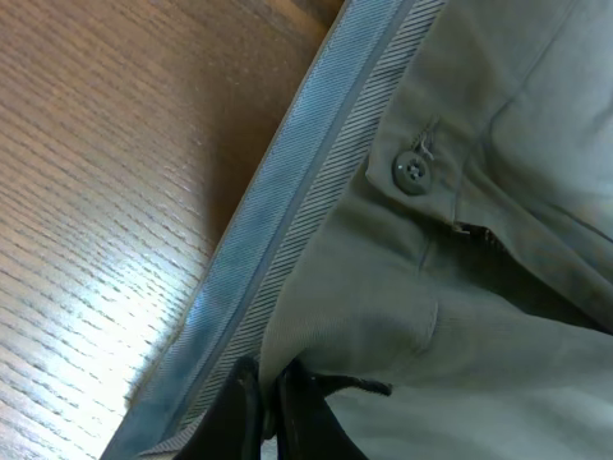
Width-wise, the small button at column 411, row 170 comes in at 1.3 cm.
